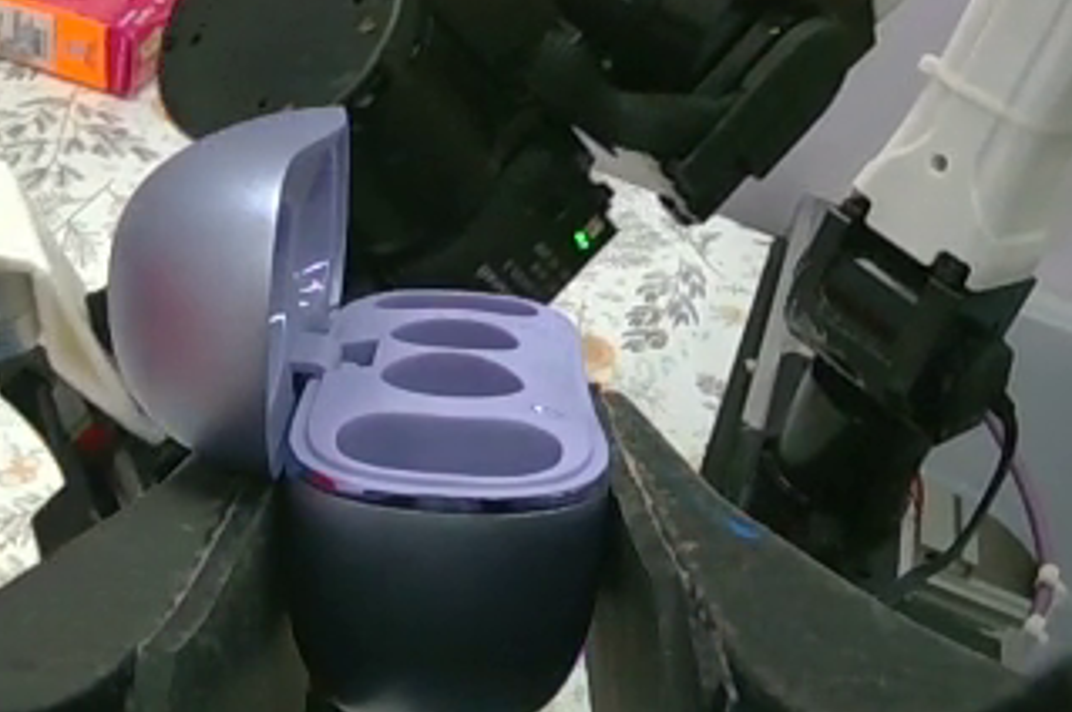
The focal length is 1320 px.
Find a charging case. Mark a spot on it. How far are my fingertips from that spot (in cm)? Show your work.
Where the fingertips would meet: at (448, 413), depth ≈ 14.9 cm
Charging case: at (431, 434), depth ≈ 11.1 cm
Forward = object depth − fingertip depth = 11.1 − 14.9 = -3.8 cm
Right of the fingertips ≈ -0.1 cm
Down from the fingertips ≈ -0.3 cm
Distance = √(forward² + right² + down²) = √((-3.8)² + (-0.1)² + (-0.3)²) = 3.8 cm
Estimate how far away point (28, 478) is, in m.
0.504
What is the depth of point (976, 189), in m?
0.482
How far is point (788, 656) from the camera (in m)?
0.076
